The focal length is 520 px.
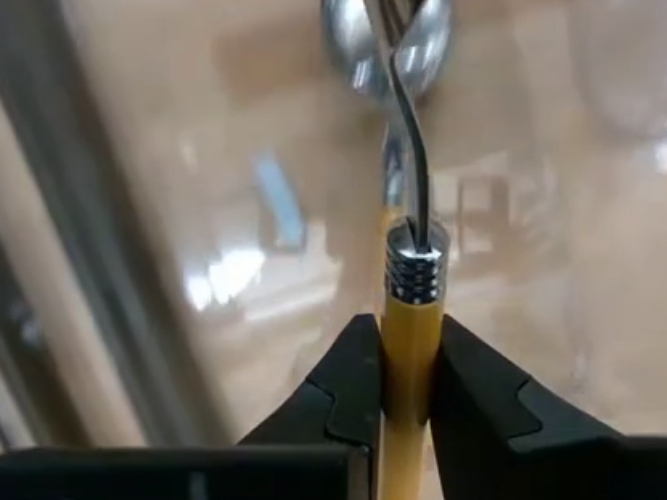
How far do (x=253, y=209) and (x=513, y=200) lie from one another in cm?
9.4

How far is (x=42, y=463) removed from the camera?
1.41 inches

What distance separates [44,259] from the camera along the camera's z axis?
19.7cm

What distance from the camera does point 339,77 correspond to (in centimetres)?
17.8

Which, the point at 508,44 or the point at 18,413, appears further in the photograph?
the point at 18,413

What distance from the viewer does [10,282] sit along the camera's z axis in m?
0.195

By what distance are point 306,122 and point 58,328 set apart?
0.123 m

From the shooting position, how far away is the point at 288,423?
0.207 feet

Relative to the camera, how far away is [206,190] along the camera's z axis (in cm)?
19.1

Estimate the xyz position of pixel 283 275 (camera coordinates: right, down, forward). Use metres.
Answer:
(-0.018, 0.010, 0.195)

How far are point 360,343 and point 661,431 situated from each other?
0.576ft

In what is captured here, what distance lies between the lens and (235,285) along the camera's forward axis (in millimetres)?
197

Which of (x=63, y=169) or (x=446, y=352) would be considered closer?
(x=446, y=352)

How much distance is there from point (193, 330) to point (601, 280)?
155 millimetres

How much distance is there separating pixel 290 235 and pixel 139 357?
73 millimetres

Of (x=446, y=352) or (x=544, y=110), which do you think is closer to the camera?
(x=446, y=352)

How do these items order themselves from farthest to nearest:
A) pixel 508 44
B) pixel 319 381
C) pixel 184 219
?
pixel 184 219 > pixel 508 44 > pixel 319 381

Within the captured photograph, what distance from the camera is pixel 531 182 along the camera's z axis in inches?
7.15

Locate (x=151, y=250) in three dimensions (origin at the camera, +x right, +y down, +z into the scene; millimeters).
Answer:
(-67, 0, 196)

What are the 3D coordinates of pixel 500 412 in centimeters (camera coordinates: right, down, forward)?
(2.1, 2.1, 6.5)

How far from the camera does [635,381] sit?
0.196 m

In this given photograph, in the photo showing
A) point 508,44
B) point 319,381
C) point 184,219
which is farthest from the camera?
point 184,219

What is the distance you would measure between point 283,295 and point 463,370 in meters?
0.125
